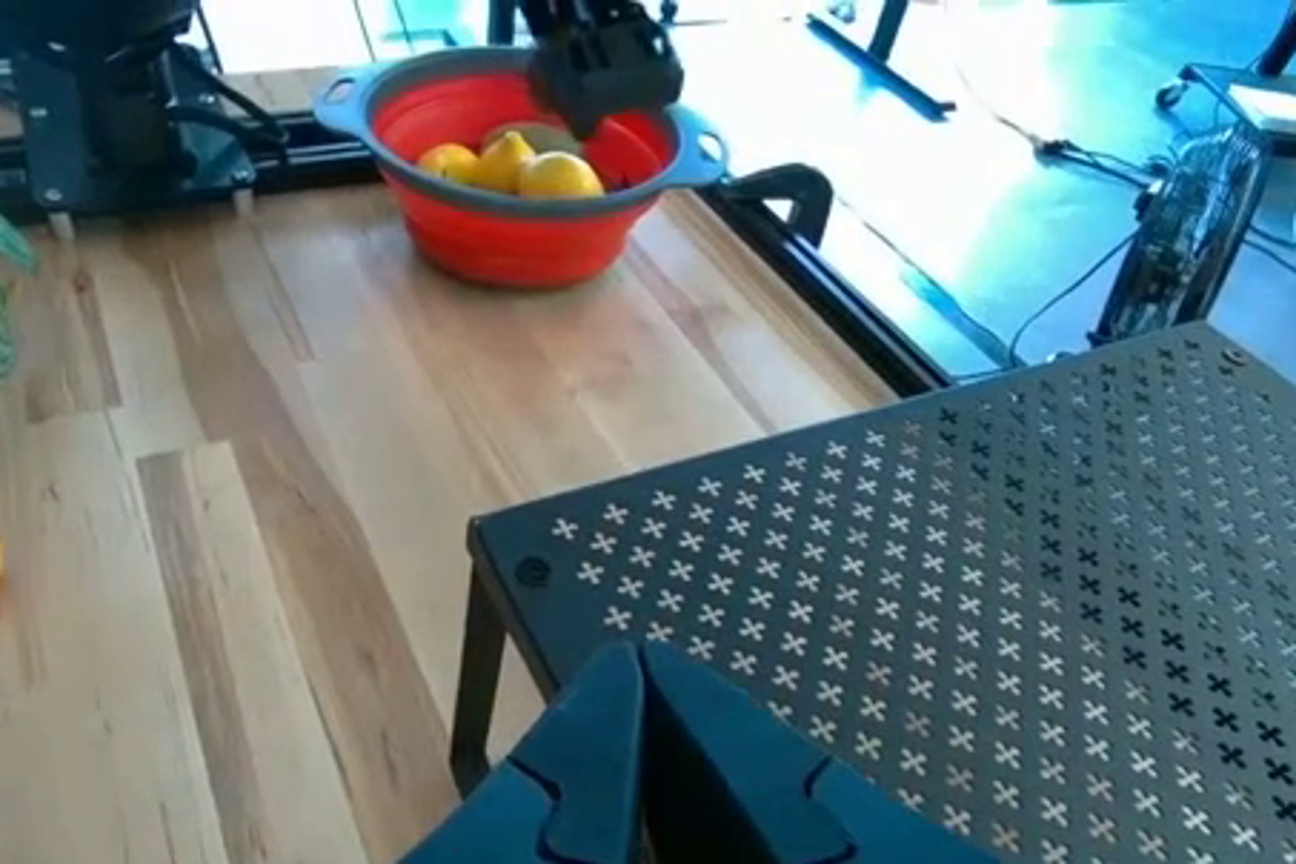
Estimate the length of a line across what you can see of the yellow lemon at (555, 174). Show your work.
Actual span ~ 4.1 cm
Edges: (522, 174), (593, 174)
Span in pixels = 593 - 522 = 71 px
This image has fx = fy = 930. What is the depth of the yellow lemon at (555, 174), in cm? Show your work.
Distance = focal length * actual span / span in pixels = 930 * 4.1 / 71 = 53.7 cm
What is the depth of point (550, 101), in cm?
43.4
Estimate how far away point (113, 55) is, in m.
0.523
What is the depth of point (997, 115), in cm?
314.6
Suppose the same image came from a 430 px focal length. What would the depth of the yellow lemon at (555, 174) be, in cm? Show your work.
Distance = focal length * actual span / span in pixels = 430 * 4.1 / 71 = 24.8 cm
